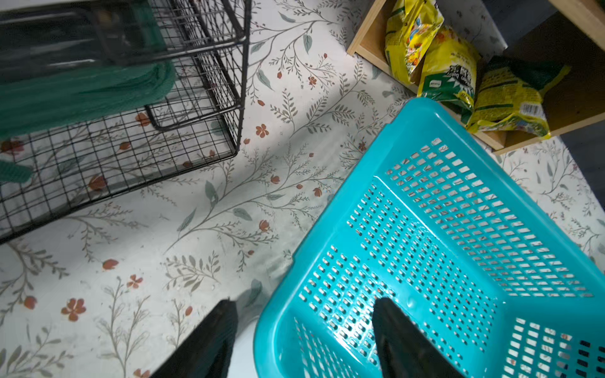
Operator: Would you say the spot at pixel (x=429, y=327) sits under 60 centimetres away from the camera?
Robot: yes
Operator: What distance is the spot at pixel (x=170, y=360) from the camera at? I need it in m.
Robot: Depth: 0.062 metres.
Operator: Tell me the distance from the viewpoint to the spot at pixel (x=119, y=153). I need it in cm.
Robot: About 21.7 centimetres.
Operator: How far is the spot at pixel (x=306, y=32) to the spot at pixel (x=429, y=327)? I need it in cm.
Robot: Looks like 41.7 centimetres.
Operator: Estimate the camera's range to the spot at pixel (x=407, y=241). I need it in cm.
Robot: Depth: 28.5 centimetres.
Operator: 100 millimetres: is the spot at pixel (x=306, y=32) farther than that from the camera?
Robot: yes
